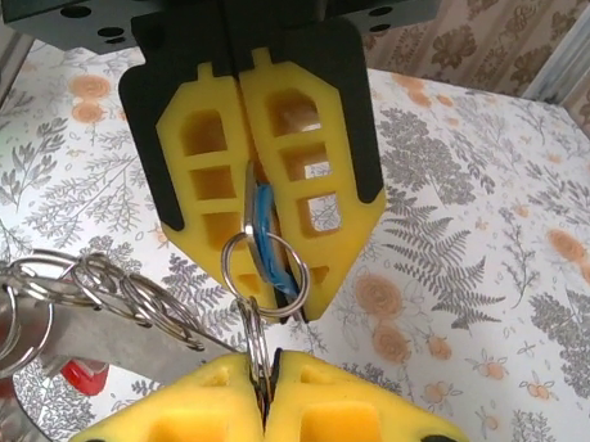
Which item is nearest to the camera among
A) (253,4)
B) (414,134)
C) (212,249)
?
(253,4)

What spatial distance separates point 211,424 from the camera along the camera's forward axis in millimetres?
73

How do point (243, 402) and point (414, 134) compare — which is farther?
point (414, 134)

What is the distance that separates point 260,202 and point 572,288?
46.0 centimetres

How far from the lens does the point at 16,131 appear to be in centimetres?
40.1

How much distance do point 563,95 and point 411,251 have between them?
0.518 meters

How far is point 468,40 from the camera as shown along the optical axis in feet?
2.417

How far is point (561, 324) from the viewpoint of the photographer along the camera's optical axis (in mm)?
444

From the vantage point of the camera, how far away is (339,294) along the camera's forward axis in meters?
0.392

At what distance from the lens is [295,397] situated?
2.98 inches

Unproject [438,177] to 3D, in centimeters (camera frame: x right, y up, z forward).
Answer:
(14.9, 4.6, 53.4)

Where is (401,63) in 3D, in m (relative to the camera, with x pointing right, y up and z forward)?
(0.159, 0.236, 0.752)

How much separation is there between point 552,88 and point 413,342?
0.596 m

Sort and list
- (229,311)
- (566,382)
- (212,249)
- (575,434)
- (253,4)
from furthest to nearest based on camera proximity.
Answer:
(566,382) → (575,434) → (229,311) → (212,249) → (253,4)

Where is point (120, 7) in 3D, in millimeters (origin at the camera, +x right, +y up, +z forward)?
(-39, 47, 105)

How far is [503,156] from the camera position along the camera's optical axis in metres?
0.604

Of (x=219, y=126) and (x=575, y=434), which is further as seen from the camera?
(x=575, y=434)

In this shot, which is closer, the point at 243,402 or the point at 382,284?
the point at 243,402

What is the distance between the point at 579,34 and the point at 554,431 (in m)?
0.601

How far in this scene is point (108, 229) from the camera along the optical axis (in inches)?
14.43

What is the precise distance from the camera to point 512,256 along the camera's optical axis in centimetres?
48.5

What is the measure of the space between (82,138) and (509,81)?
26.18 inches

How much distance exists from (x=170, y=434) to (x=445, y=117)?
61.1 cm
